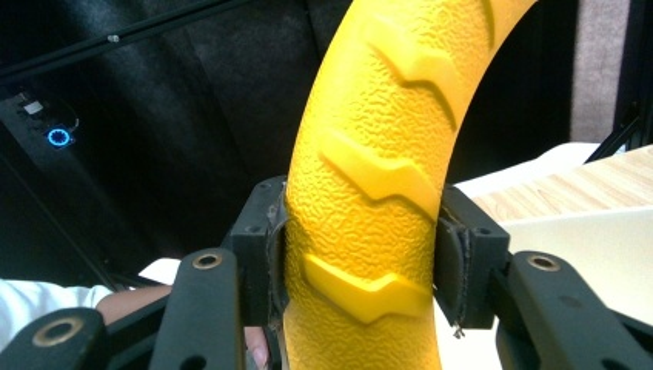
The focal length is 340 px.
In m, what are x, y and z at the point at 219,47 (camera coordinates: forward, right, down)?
(1.001, -0.319, -0.413)

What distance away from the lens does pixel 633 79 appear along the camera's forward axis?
1.10 meters

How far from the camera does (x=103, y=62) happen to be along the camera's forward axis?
0.99m

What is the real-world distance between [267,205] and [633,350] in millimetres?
72

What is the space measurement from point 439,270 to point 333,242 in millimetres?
29

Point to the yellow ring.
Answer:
(385,154)

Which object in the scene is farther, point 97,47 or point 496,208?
point 97,47

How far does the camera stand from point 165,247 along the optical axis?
135.6cm

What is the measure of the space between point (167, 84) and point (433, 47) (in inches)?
44.36

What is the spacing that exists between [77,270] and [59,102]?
61.0cm

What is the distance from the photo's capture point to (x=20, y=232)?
1134 millimetres

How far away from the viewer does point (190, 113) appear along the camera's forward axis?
3.553 feet

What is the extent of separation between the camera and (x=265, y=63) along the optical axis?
1.05 metres

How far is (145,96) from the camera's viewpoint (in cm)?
104.8

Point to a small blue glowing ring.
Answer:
[59, 137]

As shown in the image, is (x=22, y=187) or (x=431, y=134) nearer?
(x=431, y=134)

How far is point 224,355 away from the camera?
0.160 feet

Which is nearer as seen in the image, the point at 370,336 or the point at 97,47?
the point at 370,336

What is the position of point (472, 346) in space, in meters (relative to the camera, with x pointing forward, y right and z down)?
(0.304, 0.134, 0.148)
